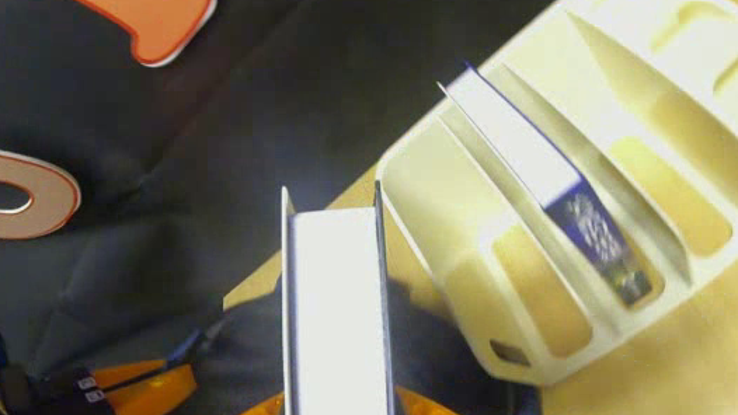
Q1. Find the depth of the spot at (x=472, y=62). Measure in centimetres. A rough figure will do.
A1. 60 cm.

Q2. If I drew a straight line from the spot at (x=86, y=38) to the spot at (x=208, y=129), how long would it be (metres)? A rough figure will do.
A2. 0.20 m.

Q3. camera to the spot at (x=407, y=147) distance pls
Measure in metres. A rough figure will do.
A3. 0.41 m.

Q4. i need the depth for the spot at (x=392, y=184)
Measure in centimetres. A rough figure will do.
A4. 43 cm.

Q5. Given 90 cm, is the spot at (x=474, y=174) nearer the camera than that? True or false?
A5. True.

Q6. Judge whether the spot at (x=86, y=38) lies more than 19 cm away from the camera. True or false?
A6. True.

